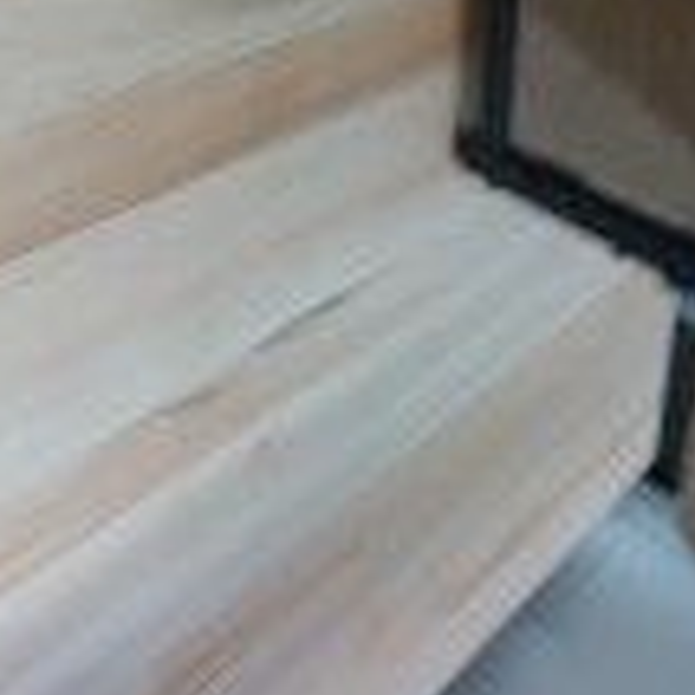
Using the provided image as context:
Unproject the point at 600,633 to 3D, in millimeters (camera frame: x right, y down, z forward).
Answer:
(225, 190, 719)

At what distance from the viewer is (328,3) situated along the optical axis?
378 mm

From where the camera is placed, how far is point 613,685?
69.3cm

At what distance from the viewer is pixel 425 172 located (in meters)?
0.45

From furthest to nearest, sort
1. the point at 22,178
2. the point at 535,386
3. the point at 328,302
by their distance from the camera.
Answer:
the point at 535,386, the point at 328,302, the point at 22,178

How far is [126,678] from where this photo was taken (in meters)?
0.40

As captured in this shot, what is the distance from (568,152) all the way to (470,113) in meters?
0.07

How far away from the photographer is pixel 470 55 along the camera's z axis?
45.2 cm

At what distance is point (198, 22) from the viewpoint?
1.102 feet

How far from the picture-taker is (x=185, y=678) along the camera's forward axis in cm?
43.2

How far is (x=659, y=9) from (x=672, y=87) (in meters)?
0.03

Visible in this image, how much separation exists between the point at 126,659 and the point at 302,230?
18.2 centimetres

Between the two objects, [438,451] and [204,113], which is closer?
[204,113]

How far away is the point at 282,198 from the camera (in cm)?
39.0

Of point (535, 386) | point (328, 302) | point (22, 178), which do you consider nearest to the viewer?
point (22, 178)

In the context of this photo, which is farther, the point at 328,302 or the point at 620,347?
the point at 620,347

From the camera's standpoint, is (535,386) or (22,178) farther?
(535,386)

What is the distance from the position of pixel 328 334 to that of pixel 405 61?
4.55 inches

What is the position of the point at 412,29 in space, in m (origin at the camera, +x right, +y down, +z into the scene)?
(0.034, -0.124, 0.418)

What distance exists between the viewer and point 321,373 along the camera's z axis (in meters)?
0.44

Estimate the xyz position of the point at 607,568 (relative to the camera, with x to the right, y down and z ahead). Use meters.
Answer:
(0.242, 0.154, 0.754)

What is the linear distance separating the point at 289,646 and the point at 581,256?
11.62 inches

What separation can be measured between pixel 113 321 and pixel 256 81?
10.3 cm
